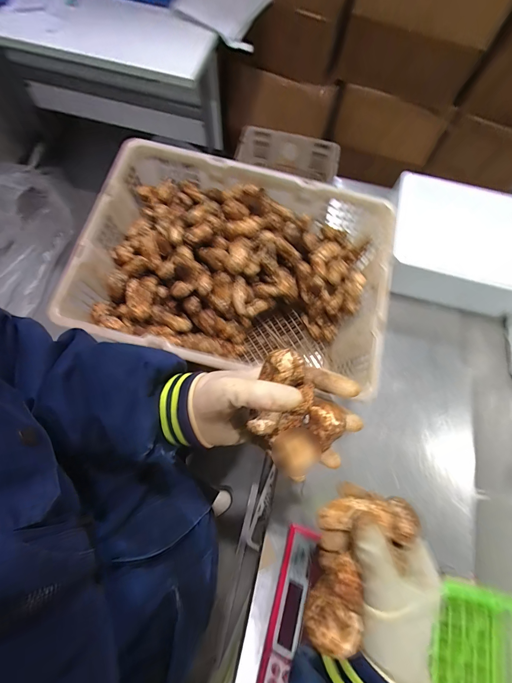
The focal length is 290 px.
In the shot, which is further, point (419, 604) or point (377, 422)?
point (377, 422)

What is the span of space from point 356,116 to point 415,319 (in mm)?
1378

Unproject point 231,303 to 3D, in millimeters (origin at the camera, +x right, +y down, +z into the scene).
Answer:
(-43, -67, 513)

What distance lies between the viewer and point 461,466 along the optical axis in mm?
569

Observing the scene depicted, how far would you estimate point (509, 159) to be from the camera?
1372 millimetres

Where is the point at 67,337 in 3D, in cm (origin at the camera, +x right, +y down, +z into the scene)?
(-20.1, -0.5, 30.9)

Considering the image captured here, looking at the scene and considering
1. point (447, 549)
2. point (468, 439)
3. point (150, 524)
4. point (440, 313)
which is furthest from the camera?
point (440, 313)

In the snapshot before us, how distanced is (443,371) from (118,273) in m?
0.666

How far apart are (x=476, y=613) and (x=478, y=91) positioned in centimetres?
170.3

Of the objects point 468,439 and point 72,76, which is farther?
point 72,76

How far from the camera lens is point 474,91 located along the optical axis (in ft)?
3.868

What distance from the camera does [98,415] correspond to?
257mm

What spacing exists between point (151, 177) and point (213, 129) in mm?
1281

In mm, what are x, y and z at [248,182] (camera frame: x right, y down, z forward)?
(-15, -299, 546)

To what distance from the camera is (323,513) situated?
0.238 meters

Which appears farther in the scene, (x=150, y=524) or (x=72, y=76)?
(x=72, y=76)

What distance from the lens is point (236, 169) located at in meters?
0.524

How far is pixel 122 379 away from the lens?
0.251 meters

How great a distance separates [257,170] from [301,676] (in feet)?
2.049

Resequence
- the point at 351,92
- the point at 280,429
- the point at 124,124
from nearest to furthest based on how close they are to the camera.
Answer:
the point at 280,429, the point at 351,92, the point at 124,124

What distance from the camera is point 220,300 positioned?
50.6 cm

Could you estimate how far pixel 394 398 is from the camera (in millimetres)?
604

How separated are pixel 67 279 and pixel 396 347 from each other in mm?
616
